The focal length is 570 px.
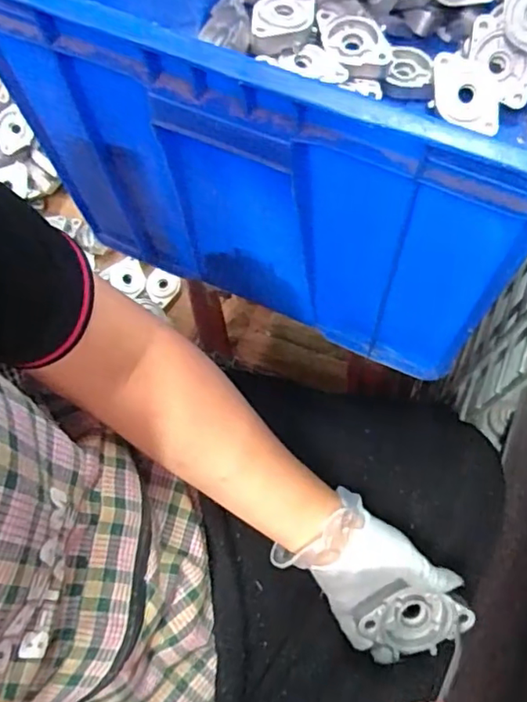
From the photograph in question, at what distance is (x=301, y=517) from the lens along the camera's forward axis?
16.95 inches

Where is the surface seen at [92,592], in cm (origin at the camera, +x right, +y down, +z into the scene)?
(-11.2, 15.9, 37.1)

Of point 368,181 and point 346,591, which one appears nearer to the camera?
point 368,181

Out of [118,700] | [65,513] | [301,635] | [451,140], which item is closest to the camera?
[451,140]

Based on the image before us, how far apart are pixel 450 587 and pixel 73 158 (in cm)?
49.4

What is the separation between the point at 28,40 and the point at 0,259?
0.17 m

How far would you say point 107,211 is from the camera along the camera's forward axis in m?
0.56

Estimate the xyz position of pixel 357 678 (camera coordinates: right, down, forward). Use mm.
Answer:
(86, 301, 503)

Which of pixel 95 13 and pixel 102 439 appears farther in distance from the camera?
pixel 102 439

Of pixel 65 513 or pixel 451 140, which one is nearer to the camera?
pixel 451 140

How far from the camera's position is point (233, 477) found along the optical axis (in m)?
0.41

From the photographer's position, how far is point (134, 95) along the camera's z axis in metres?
0.38

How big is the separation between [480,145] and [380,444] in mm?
289

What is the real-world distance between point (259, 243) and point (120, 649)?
32.2 centimetres

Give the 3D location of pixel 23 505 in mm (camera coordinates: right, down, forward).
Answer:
(-110, 71, 262)

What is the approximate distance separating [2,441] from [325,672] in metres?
0.40

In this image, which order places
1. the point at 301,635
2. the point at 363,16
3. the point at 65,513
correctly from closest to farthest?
1. the point at 65,513
2. the point at 301,635
3. the point at 363,16

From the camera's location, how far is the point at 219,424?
40.6cm

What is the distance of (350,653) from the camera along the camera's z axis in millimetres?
515

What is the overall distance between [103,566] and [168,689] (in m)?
0.14

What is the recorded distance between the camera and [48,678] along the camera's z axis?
34.3 cm

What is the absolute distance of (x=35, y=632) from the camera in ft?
0.99

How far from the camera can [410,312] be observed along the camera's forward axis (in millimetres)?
478
